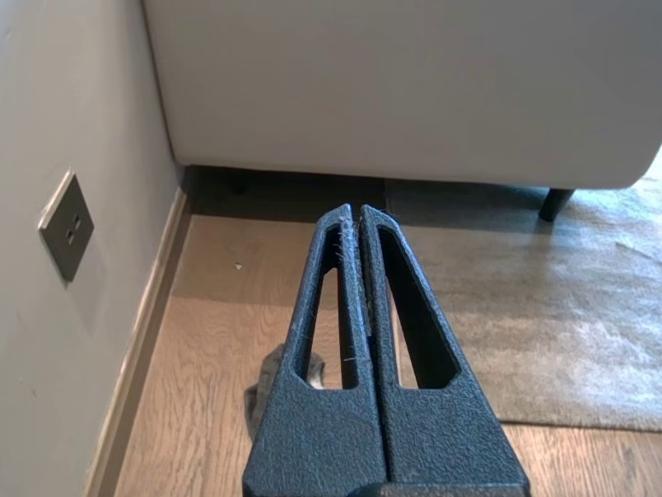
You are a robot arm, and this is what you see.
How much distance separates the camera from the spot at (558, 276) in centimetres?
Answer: 103.6 cm.
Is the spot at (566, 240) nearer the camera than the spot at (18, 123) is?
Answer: No.
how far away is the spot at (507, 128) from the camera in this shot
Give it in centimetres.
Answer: 89.8 cm.
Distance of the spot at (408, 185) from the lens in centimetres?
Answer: 117.7 cm.
